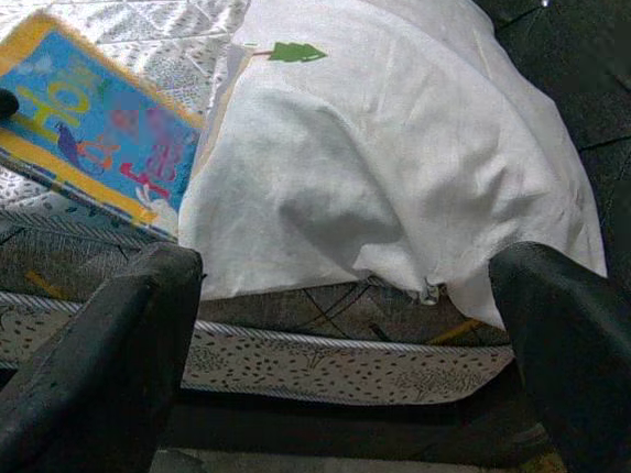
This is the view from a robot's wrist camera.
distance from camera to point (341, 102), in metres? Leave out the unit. 0.316
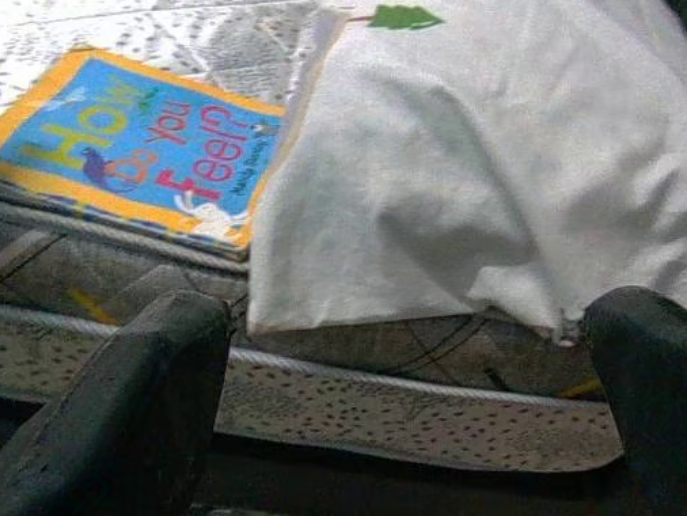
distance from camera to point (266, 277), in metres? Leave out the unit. 0.334
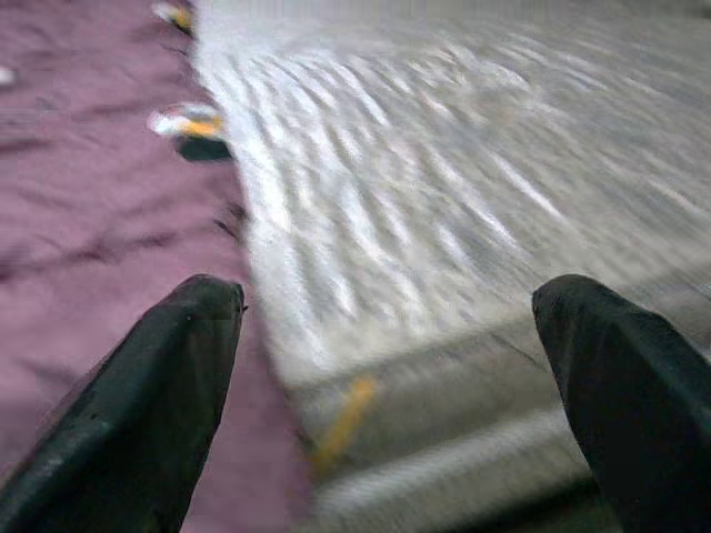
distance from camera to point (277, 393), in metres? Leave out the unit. 0.239
